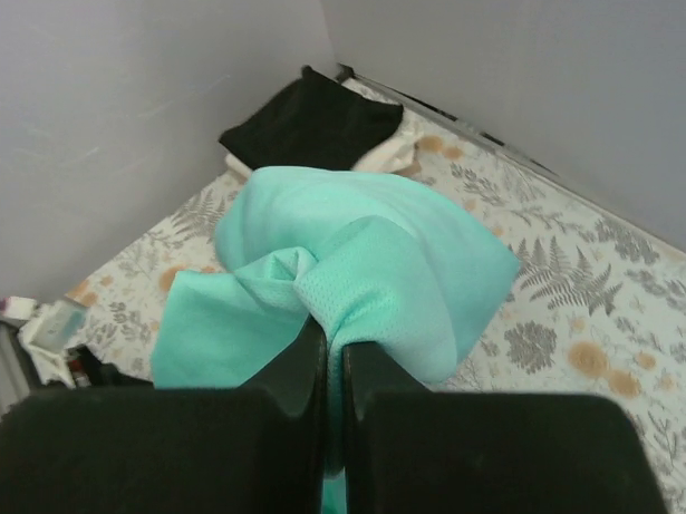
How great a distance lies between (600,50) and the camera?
0.466 meters

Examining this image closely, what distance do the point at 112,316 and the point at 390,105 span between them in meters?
0.511

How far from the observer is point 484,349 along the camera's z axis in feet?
1.678

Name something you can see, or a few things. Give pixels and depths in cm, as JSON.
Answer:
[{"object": "teal fabric", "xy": [363, 264], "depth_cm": 12.2}]

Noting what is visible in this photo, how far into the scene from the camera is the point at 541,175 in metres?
0.626

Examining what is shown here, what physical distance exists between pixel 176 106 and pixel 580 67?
0.565 meters

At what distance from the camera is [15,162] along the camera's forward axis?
0.574 metres

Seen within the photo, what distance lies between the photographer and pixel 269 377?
85 millimetres

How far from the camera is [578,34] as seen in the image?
473 millimetres

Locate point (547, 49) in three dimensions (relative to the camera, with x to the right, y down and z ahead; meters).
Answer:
(0.241, -0.245, 0.514)

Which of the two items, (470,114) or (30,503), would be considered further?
(470,114)

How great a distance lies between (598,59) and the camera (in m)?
0.474

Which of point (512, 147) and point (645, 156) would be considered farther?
point (512, 147)

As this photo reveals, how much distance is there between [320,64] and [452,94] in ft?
0.931

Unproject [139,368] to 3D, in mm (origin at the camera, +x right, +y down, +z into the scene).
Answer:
(-274, 151, 587)

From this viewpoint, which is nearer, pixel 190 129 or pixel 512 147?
pixel 512 147

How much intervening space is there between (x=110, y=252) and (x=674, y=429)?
31.99 inches

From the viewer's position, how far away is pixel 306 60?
0.812m
